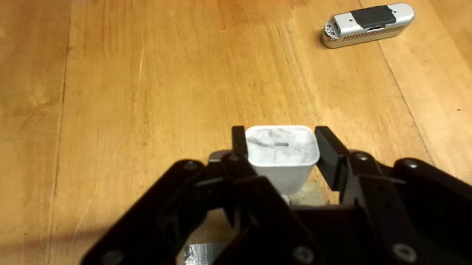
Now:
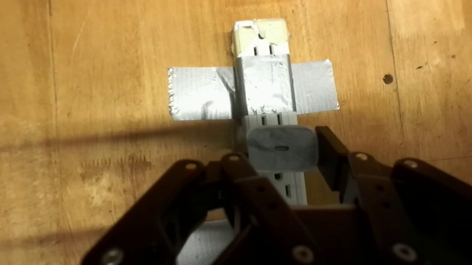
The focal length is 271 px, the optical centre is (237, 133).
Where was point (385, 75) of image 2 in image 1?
hidden
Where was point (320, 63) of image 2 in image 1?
hidden
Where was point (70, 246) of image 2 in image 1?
out of view
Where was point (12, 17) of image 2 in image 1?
[13, 202]
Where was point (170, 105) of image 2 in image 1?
out of view
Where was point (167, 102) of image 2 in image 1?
out of view
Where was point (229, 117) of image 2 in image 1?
out of view
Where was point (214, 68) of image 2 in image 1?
hidden
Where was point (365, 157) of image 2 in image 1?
on the gripper
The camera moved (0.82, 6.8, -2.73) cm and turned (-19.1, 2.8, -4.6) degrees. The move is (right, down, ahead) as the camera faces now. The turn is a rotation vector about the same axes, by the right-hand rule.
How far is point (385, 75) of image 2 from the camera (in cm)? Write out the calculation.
Same point in image 1: hidden, so can't triangulate
Depth by eye ≈ 25.6 cm
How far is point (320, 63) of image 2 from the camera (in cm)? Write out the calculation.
Same point in image 1: hidden, so can't triangulate
Depth by eye ≈ 25.1 cm
